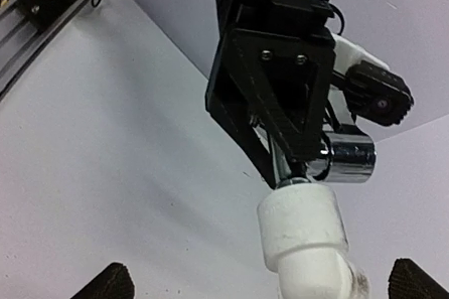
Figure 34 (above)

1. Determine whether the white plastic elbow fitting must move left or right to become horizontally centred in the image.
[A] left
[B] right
[A] left
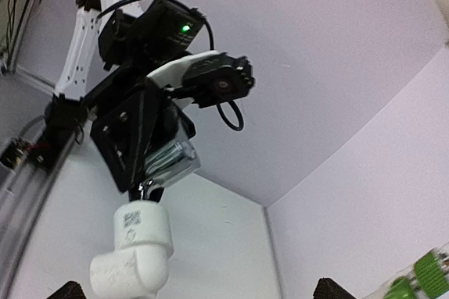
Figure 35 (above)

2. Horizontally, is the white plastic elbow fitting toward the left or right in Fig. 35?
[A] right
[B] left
[B] left
